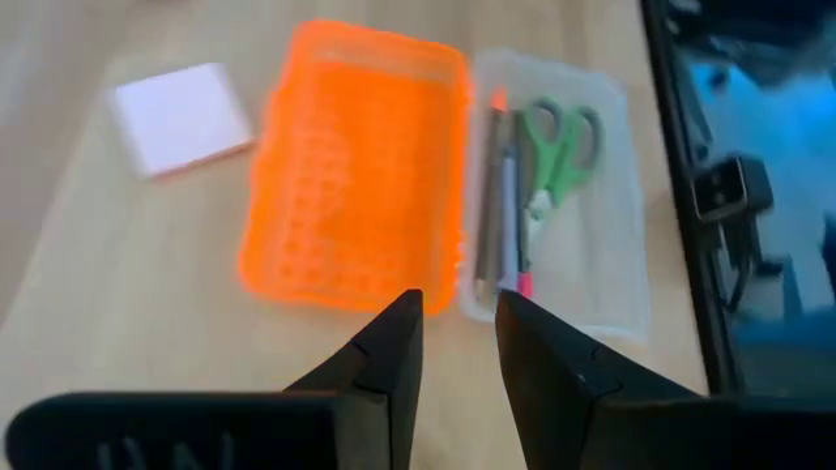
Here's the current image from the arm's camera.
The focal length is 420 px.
### Sweeping the orange perforated lid away from the green-handled scissors means moving it which way in the image, left or right?
left

### Which way, left or right, is the correct direction to pan the camera to centre the green-handled scissors?
right

